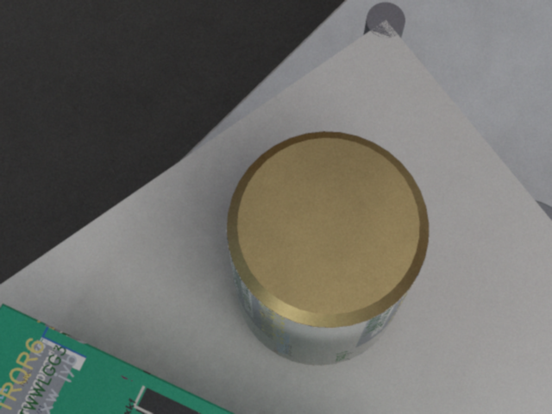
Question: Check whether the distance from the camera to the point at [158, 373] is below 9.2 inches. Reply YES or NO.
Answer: NO

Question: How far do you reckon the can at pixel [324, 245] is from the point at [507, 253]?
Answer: 5.6 inches

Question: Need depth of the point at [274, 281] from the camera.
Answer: 15.8 inches

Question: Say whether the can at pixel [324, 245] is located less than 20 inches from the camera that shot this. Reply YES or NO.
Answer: YES

